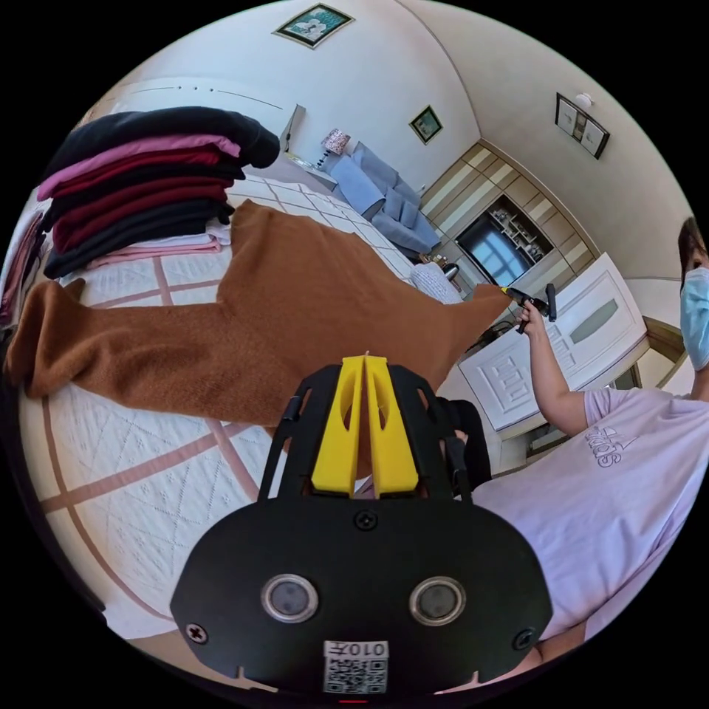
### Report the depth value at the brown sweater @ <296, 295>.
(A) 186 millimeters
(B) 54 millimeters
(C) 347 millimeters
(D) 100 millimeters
C

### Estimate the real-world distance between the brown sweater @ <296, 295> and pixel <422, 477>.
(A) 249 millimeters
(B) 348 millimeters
B

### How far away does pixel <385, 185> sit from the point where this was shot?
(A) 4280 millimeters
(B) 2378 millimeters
B

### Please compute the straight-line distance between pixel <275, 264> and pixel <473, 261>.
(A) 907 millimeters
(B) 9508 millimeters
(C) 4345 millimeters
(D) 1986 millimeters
C

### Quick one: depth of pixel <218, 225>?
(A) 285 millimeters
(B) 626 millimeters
A

